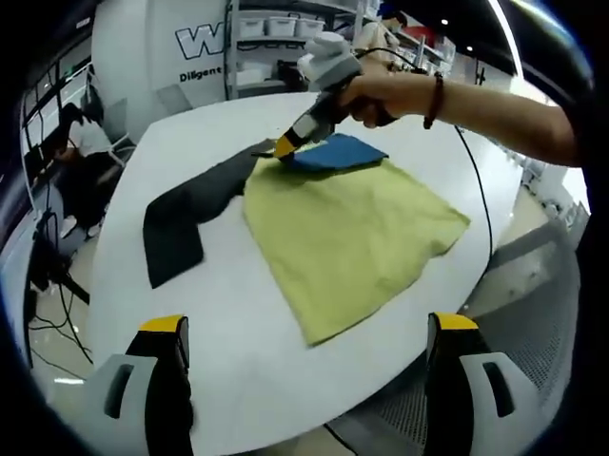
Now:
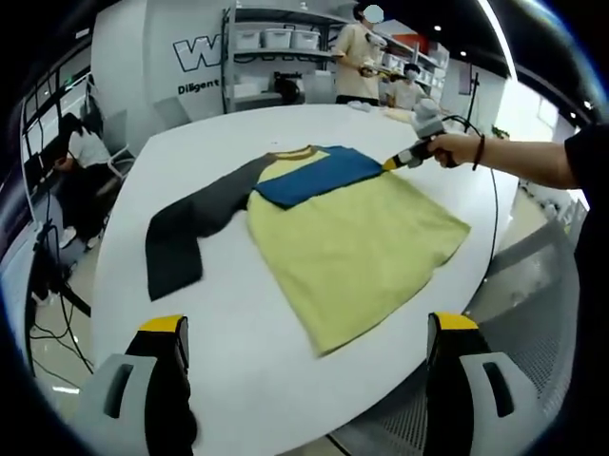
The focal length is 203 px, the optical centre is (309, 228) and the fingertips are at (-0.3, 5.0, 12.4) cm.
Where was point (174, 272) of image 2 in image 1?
[172, 259]
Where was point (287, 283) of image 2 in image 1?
[280, 271]
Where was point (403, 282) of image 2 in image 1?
[399, 272]
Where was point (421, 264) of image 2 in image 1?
[417, 254]
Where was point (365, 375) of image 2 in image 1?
[359, 367]
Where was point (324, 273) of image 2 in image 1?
[317, 260]
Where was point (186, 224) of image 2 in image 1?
[181, 211]
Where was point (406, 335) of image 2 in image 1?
[402, 326]
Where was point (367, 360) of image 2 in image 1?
[361, 351]
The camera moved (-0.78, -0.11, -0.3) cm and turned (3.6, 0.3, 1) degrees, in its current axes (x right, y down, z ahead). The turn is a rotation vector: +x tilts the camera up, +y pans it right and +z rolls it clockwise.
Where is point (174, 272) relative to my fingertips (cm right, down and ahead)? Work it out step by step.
Match in image 1: (172, 259)
Lens distortion: too large to triangulate
Depth ≈ 22.1 cm
Right of the camera ≈ -17.9 cm
Down from the camera ≈ 5.8 cm
From the fingertips = (right, down, depth) − fingertips = (-17.9, 5.8, 22.1) − (-0.3, 5.0, 12.4) = (-17.6, 0.8, 9.7) cm
Would closing now pinch that exact spot? no
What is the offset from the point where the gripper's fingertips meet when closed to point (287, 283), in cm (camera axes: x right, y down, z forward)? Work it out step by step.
Match in image 1: (280, 271)
Lens distortion: small
With the camera's turn undone = (280, 271) rotated by (-3.6, -0.3, -1) degrees = (279, 285)
Shift in x = 279 − 287 = -8 px, too small to triangulate
Depth ≈ 23.0 cm
Right of the camera ≈ -2.5 cm
Down from the camera ≈ 6.5 cm
From the fingertips = (right, down, depth) − fingertips = (-2.5, 6.5, 23.0) − (-0.3, 5.0, 12.4) = (-2.2, 1.5, 10.6) cm
Would closing now pinch that exact spot? no
